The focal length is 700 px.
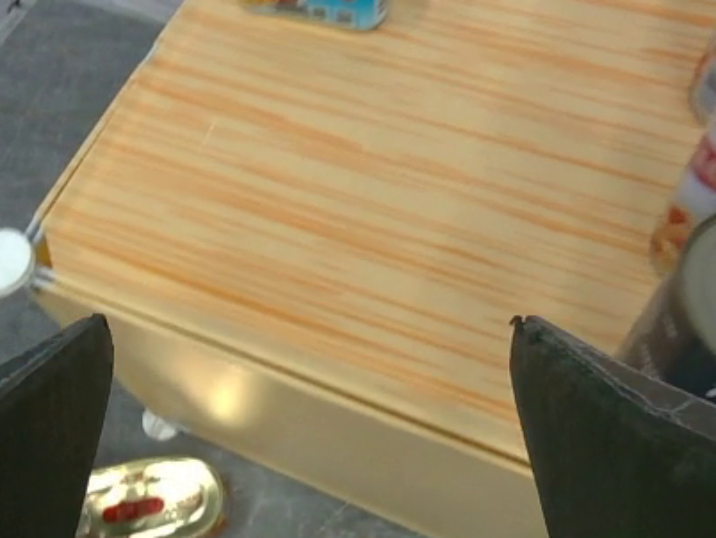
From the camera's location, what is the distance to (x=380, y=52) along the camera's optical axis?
412mm

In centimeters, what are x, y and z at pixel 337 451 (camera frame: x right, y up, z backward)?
(-1.3, -10.9, -41.6)

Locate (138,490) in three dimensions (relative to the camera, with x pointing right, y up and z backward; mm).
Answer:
(-178, -180, -554)

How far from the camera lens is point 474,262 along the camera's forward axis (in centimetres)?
34.7

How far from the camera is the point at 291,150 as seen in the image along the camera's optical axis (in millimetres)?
381

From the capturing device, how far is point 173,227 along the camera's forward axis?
0.359 meters

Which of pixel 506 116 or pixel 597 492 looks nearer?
pixel 597 492

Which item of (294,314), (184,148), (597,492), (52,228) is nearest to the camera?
(597,492)

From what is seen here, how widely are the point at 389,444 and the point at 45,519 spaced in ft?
0.816

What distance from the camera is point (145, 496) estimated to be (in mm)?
552

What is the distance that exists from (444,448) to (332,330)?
74 millimetres

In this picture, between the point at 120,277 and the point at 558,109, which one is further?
the point at 558,109

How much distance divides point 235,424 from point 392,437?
178mm

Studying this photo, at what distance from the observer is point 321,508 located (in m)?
0.588

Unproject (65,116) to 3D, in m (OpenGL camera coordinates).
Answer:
(-0.340, 0.177, -0.783)

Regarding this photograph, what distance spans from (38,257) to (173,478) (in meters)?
0.272

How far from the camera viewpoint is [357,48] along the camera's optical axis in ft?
1.357

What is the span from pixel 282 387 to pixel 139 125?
0.573ft

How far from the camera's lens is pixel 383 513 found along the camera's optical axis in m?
0.572

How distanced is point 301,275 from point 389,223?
53 mm

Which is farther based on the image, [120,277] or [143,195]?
[143,195]

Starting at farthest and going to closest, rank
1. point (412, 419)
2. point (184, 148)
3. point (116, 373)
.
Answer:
point (116, 373), point (184, 148), point (412, 419)

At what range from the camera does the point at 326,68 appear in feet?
1.337
